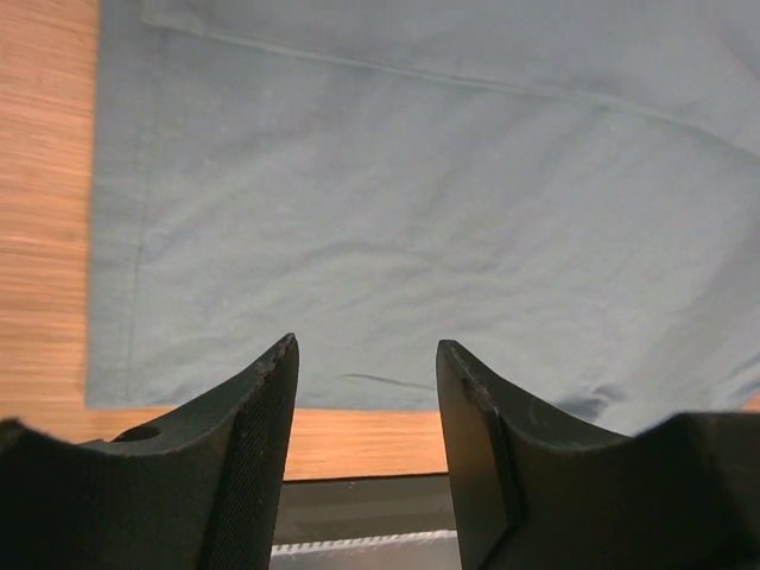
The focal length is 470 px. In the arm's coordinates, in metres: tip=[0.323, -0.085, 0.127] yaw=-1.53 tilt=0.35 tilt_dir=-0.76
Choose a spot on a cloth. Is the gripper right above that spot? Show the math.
Cloth: pixel (416, 214)
Spot straight below the gripper: (316, 194)
Error right in the image ≈ 0.054 m
Error up in the image ≈ -0.018 m
Image right, in the arm's axes = (cos(yaw), sin(yaw)) = (cos(-1.53), sin(-1.53)) = (0.041, -0.999)
Image up, in the arm's axes = (-sin(yaw), cos(yaw)) = (0.999, 0.041)
Move = error right × image right + error up × image up = 0.054 × (0.041, -0.999) + (-0.018) × (0.999, 0.041) = (-0.016, -0.055) m
Target = tip + move = (0.323, -0.085) + (-0.016, -0.055) = (0.307, -0.140) m
Distance to move = √((-0.016)² + (-0.055)²) = 0.057 m
Lined up (within 0.02 m)? 0.057 ≥ 0.02, so no
